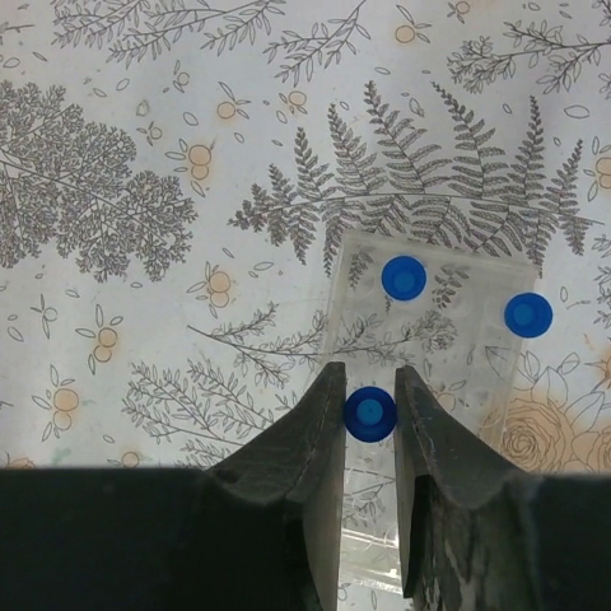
For a person standing where the camera is and facing the same way, which hand, left or right, is nearer to the blue cap located at [404, 270]? right
If the blue cap located at [404, 270] were pushed directly away from the centre of the photo, which way would it move in the image, left or right? right
